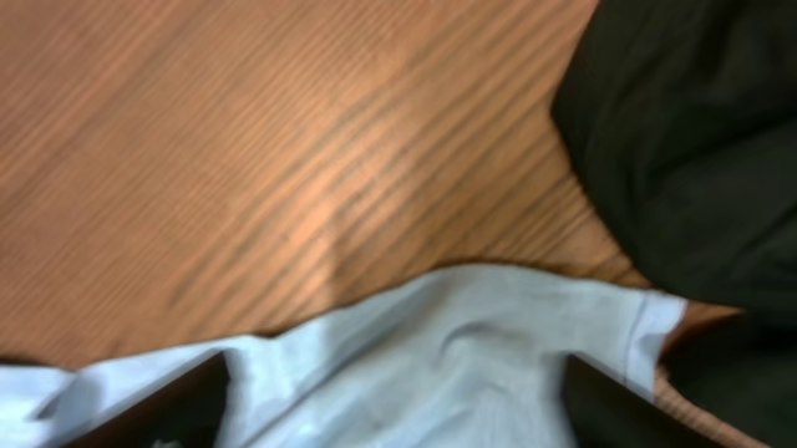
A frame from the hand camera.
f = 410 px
Input: how far forward must the claw go to be level with the pale blue sleeve fabric at (419, 368)
(in cm)
Output: 7.6
Input: sideways move needed to align with the pale blue sleeve fabric at (419, 368), in cm? Positive means right.
Output: 1.1
